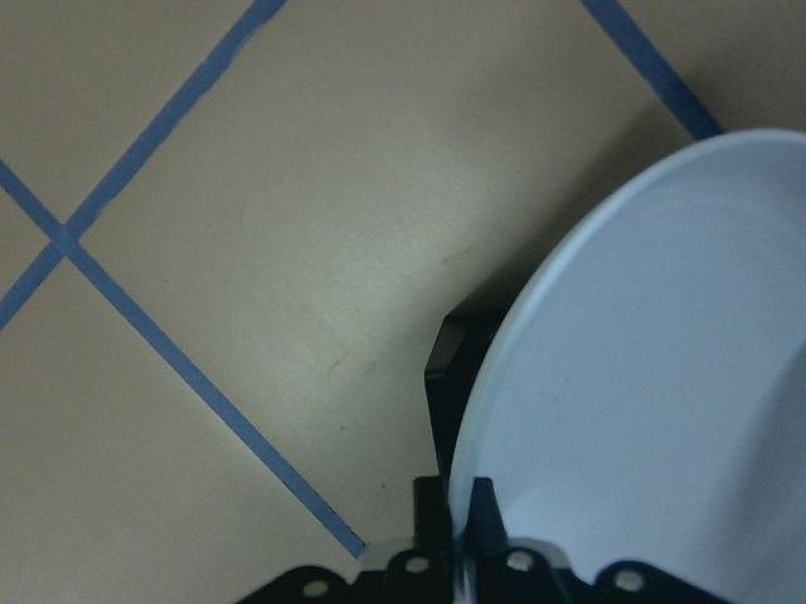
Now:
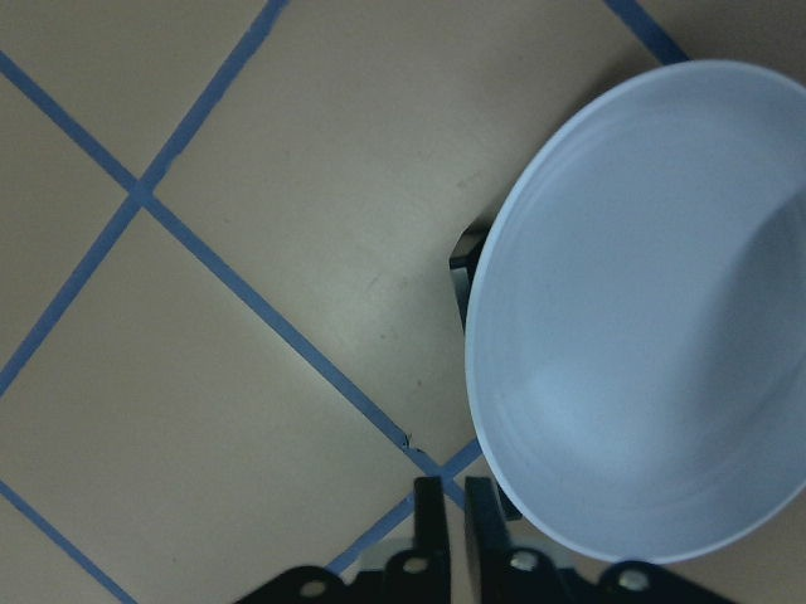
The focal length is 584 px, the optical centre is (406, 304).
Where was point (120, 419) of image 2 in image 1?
[27, 499]
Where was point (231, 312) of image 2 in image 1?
[164, 387]
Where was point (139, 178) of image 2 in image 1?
[63, 223]
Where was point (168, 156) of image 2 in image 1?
[99, 200]
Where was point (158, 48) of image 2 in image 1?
[94, 73]
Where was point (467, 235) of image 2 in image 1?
[452, 322]
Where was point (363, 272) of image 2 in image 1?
[324, 353]
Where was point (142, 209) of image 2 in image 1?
[66, 259]
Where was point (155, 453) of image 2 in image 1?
[66, 542]
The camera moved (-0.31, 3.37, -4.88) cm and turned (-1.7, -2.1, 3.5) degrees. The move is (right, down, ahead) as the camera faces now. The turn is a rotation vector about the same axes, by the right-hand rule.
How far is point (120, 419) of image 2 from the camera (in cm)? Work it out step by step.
Same point in image 1: (27, 499)
Lens distortion: small
With the camera's turn undone = (27, 499) rotated by (1.7, 2.1, -3.5) degrees = (72, 497)
Parallax in y = 497 − 419 = 78 px
Pixels from centre = 497 − 304 = 193 px
Depth = (focal length × move down − pixels from centre × move ahead) / parallax = (584 × 3.37 − 193 × (-4.88)) / 78 = (1968.08 − (-941.84)) / 78 = 2909.92 / 78 = 37.3 cm
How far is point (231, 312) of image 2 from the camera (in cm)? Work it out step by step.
Same point in image 1: (164, 387)
Lens distortion: small
With the camera's turn undone = (164, 387) rotated by (1.7, 2.1, -3.5) degrees = (194, 382)
Parallax in y = 382 − 312 = 70 px
Pixels from centre = 382 − 304 = 78 px
Depth = (focal length × move down − pixels from centre × move ahead) / parallax = (584 × 3.37 − 78 × (-4.88)) / 70 = (1968.08 − (-380.64)) / 70 = 2348.72 / 70 = 33.6 cm
